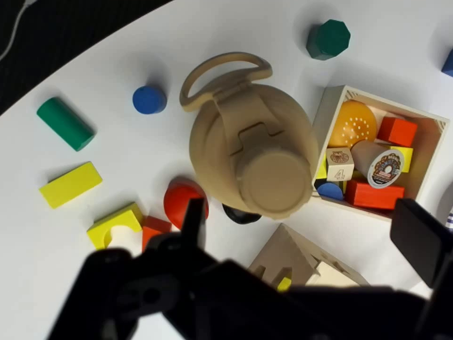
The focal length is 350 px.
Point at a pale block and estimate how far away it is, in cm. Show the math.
Pixel: (340, 165)
Edge pixels: (339, 147), (340, 181)
Apparent size = √((340 - 339)² + (181 - 147)²) = 34 px
Real size ≈ 4.1 cm
Distance from the camera = focal length × real size / apparent size = 350 × 4.1 / 34 = 42.2 cm
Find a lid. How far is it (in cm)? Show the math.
Pixel: (277, 182)
Edge pixels: (238, 183), (310, 183)
Apparent size = 310 - 238 = 72 px
Real size ≈ 3.8 cm
Distance from the camera = focal length × real size / apparent size = 350 × 3.8 / 72 = 18.5 cm
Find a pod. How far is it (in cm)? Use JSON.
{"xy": [387, 167], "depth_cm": 39.9}
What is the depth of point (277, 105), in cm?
19.9
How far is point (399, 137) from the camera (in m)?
0.42
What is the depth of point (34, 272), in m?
0.46
